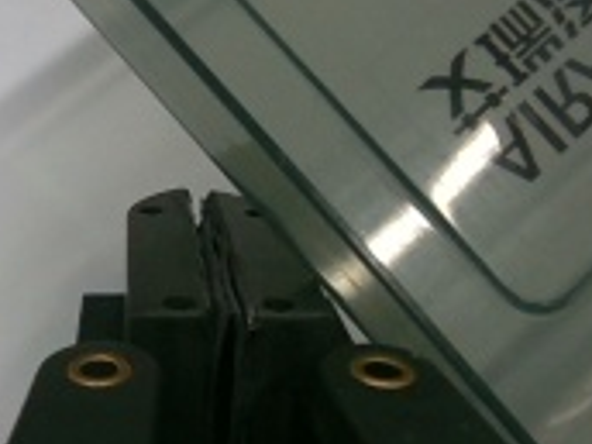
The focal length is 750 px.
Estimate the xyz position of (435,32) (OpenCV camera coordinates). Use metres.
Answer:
(0.020, -0.029, 0.124)

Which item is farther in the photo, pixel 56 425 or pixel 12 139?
pixel 12 139

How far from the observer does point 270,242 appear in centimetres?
9.9

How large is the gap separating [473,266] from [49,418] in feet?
0.201

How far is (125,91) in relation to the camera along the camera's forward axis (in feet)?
0.421

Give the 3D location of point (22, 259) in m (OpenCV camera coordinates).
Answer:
(-0.044, 0.006, 0.115)

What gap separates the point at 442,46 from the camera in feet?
0.400

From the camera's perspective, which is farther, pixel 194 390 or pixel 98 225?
pixel 98 225

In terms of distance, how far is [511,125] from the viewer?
0.115 meters

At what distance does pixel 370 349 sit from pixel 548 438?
2.8cm

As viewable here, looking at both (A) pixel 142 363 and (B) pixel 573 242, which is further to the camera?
(B) pixel 573 242

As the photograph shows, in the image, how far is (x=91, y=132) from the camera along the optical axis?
0.128 m

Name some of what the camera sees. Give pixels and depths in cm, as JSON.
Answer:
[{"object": "lid", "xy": [524, 49], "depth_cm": 12.3}]

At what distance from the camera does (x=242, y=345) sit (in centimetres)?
8.3

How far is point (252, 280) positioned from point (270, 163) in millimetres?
26

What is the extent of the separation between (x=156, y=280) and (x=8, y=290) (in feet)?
0.122

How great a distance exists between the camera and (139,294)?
3.35 inches

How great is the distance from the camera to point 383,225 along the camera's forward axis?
0.348ft
